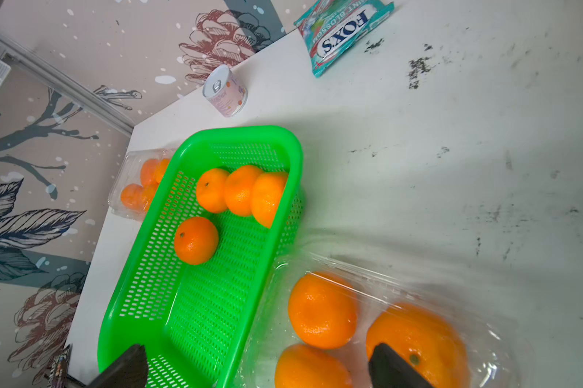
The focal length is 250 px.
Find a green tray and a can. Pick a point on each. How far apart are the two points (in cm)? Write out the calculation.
Green tray: pixel (181, 309), depth ≈ 43.7 cm
Can: pixel (224, 92), depth ≈ 49.6 cm
Difference in the image plane ≈ 39.5 cm
Depth difference = 49.6 - 43.7 = 5.9 cm
Total distance = √(difference in the image plane² + depth difference²) = √(39.5² + 5.9²) = 39.9 cm
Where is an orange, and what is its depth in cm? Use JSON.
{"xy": [312, 377], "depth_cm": 22.2}
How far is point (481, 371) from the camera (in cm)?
20.9
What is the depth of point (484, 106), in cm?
27.2
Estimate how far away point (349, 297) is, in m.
0.249
